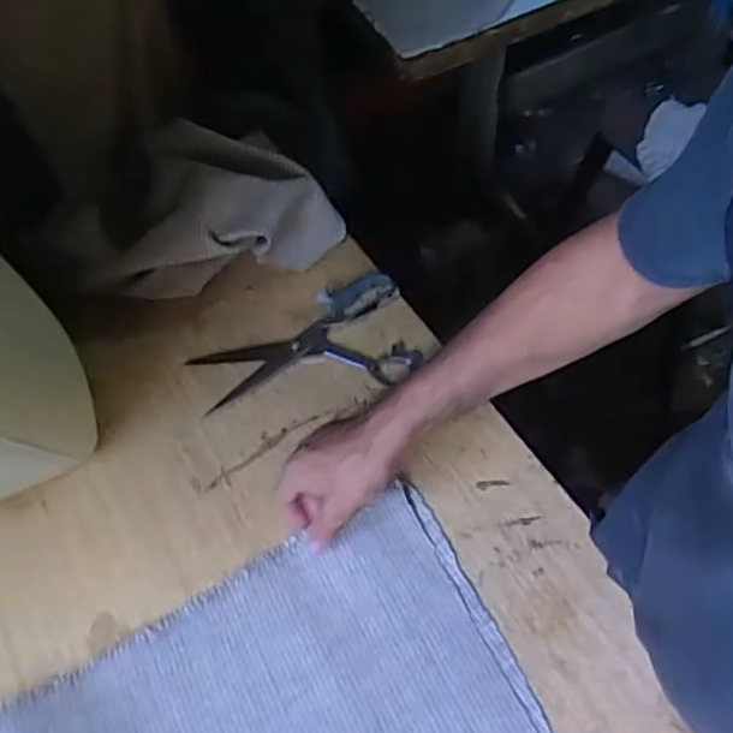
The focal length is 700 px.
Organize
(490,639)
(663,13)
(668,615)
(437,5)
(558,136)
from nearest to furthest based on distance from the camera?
1. (668,615)
2. (490,639)
3. (437,5)
4. (663,13)
5. (558,136)

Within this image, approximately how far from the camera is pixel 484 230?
67.16 inches

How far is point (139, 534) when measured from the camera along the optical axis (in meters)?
0.660

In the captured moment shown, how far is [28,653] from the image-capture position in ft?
2.021

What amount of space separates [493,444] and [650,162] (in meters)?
0.595

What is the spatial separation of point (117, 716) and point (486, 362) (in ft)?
1.346

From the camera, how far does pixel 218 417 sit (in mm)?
712

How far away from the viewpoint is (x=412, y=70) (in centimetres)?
102.8

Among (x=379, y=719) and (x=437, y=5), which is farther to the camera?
(x=437, y=5)

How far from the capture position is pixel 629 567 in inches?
21.45

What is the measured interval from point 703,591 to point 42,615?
1.783 feet

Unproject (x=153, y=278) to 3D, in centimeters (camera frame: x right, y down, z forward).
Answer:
(-23.4, -9.7, 76.9)

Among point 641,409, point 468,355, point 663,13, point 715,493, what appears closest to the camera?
point 715,493

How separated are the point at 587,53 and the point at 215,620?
5.646ft

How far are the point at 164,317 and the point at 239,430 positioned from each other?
0.572 feet

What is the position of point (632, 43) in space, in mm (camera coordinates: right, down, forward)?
(701, -850, 1848)

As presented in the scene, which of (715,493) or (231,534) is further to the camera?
(231,534)

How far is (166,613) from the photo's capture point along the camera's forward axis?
0.620 m

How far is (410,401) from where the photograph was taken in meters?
0.538

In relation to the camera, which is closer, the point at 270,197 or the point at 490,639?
the point at 490,639

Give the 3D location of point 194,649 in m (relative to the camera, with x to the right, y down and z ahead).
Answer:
(-0.147, 0.241, 0.597)

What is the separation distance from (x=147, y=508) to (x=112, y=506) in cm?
3.4

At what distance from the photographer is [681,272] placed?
1.166 feet
